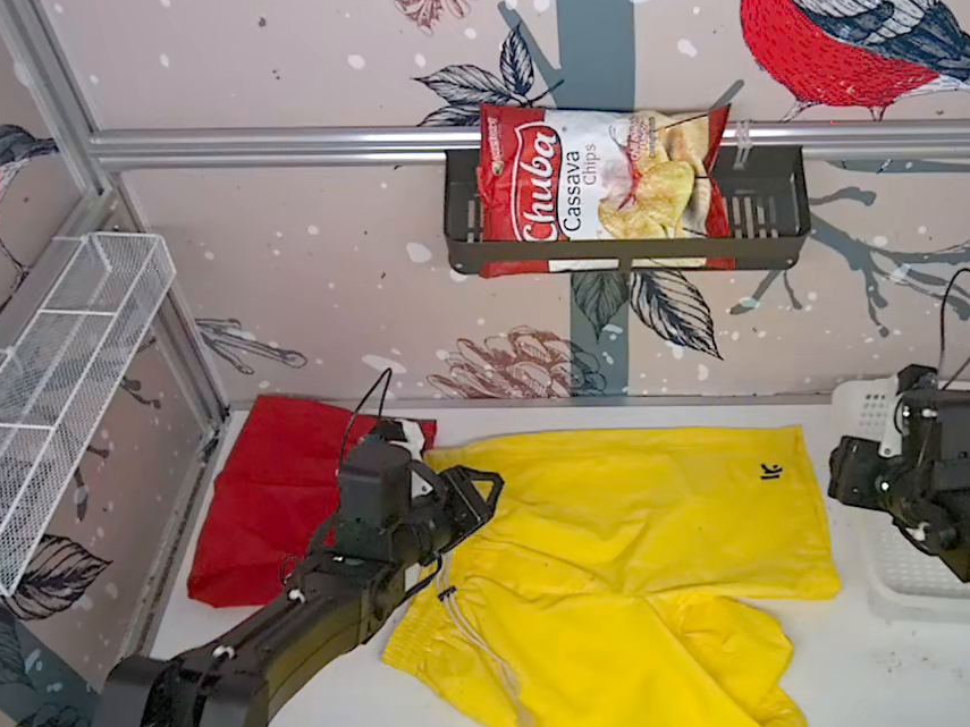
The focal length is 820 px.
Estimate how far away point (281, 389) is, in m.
1.260
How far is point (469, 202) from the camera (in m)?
0.977
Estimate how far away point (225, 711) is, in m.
0.470
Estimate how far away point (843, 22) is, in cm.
90.3
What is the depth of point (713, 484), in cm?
112.8
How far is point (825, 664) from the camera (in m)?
0.969
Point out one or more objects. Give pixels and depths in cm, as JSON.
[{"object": "horizontal aluminium frame bar", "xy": [916, 143], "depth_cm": 96.7}, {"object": "red cassava chips bag", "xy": [548, 176], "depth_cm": 91.0}]
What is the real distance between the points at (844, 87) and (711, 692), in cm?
70.7
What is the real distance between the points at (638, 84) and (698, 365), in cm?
43.5
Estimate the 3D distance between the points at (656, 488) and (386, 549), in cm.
49.1
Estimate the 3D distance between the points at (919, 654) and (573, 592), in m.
0.413
